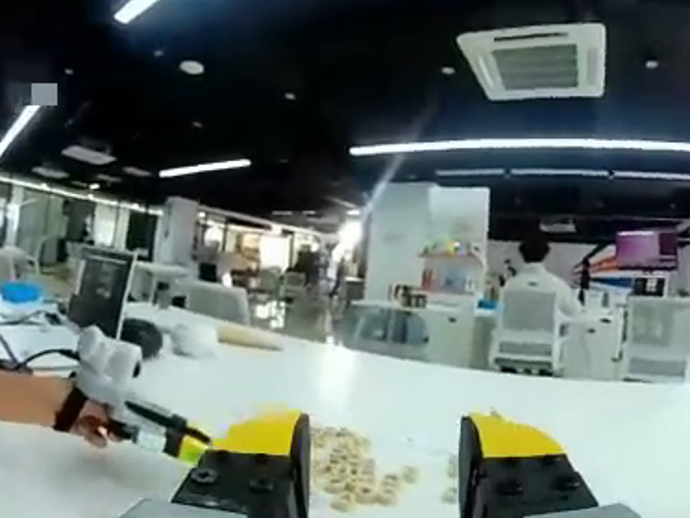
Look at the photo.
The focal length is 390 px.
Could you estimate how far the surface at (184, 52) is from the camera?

That's 2899 millimetres.

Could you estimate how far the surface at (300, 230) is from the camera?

That's 4928 millimetres.

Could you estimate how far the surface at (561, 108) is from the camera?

That's 3158 millimetres.

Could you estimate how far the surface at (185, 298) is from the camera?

That's 1827 millimetres.

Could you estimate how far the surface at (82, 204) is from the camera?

That's 4916 millimetres.

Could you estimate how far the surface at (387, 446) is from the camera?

That's 573 millimetres.

